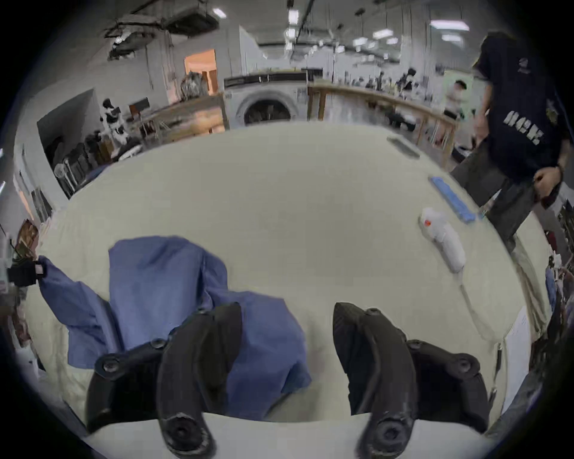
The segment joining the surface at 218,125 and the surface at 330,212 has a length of 1.50 m.
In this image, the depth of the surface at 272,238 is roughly 0.24 m.
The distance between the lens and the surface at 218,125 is 1.25 m.
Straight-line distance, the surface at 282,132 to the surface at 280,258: 0.48 m.
